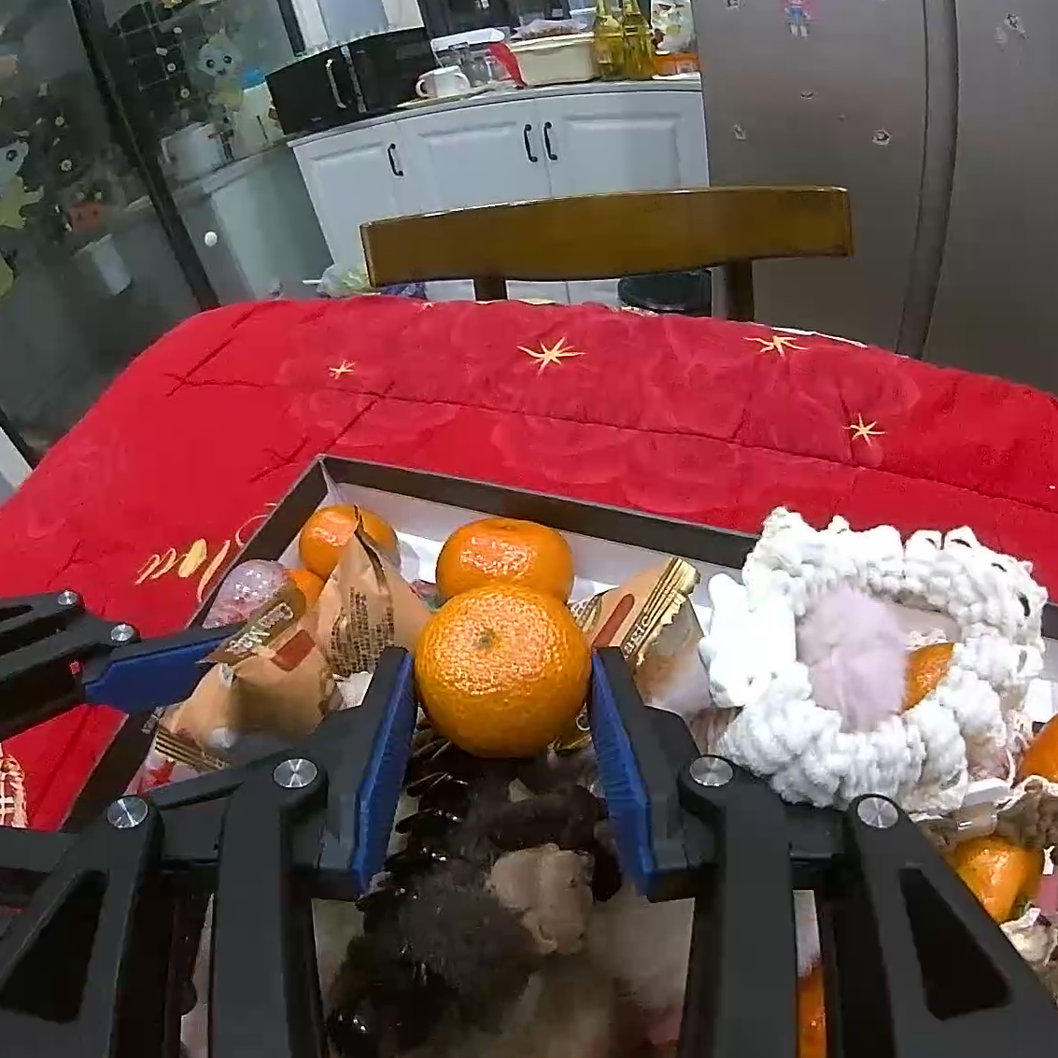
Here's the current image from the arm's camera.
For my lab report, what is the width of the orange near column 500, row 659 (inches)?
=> 1.4 in
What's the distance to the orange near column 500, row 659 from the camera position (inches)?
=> 4.3 in
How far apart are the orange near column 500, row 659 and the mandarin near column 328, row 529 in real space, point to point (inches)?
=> 4.6 in
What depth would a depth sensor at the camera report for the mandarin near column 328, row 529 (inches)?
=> 8.0 in
